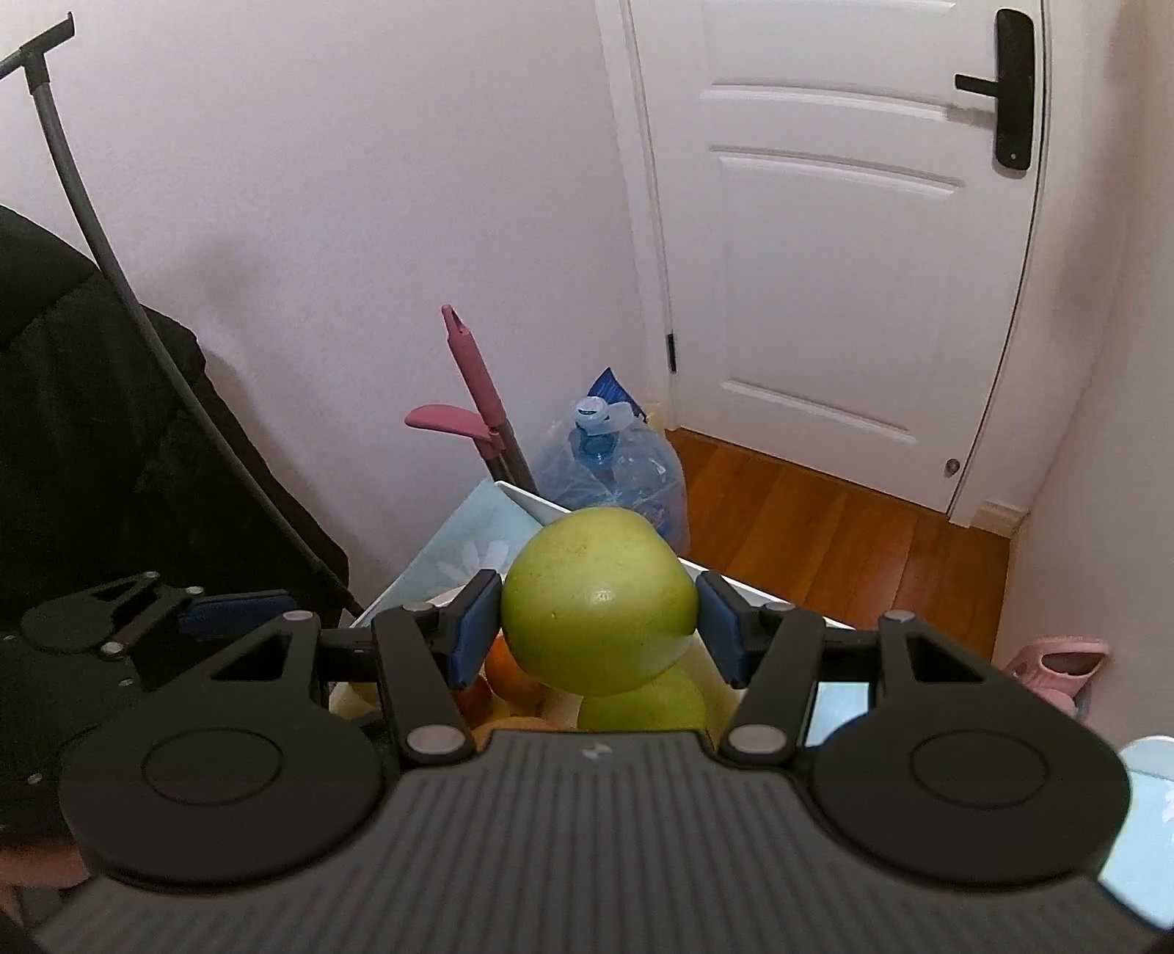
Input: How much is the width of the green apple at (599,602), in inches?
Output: 2 inches.
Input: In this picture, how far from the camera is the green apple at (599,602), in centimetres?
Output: 12 centimetres.
